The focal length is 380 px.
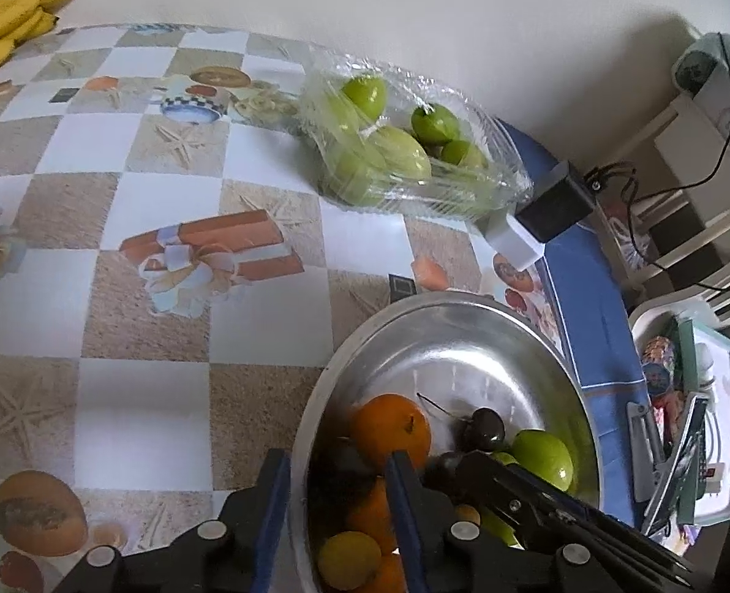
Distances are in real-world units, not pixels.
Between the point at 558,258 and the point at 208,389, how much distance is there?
37.4 cm

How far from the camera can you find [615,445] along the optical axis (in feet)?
0.984

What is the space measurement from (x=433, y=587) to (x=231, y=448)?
127 mm

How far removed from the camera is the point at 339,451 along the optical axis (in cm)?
14.9

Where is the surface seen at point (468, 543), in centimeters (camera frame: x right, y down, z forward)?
(2.4, 5.1, 6.6)

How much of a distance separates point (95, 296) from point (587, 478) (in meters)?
0.341

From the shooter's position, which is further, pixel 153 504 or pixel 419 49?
pixel 419 49

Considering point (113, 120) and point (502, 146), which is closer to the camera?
point (113, 120)

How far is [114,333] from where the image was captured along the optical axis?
0.155 metres

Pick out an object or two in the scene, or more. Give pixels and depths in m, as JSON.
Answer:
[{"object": "blurred dark cherry", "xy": [343, 472], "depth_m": 0.144}, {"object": "steel bowl", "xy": [456, 321], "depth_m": 0.226}, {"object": "small yellow fruit", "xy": [349, 559], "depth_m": 0.125}, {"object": "stemmed dark cherry", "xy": [484, 429], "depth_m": 0.204}]

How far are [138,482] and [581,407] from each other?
0.287 metres

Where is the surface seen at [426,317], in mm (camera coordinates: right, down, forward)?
(35, 11, 211)

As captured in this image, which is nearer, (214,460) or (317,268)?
(214,460)

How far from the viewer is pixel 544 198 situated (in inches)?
11.03

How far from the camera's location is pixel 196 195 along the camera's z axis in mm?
211

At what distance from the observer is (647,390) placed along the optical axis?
1.342 feet

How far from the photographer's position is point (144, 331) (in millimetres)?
163

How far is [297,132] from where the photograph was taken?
278 millimetres
